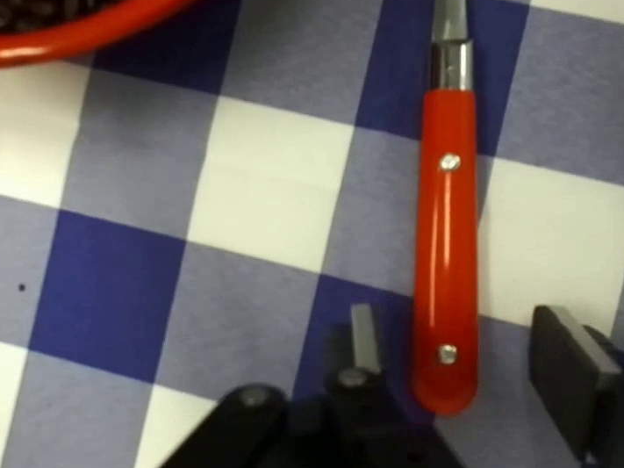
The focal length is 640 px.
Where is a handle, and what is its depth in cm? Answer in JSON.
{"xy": [444, 330], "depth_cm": 16.8}
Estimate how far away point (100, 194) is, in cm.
19.0
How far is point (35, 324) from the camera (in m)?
0.192
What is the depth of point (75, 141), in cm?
19.1
